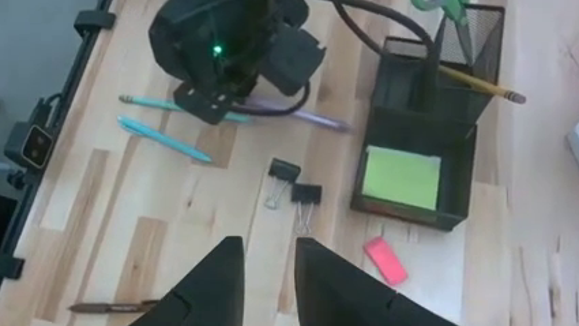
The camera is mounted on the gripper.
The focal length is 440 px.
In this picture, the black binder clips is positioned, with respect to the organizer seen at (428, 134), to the left.
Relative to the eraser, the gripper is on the left.
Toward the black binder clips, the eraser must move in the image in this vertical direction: up.
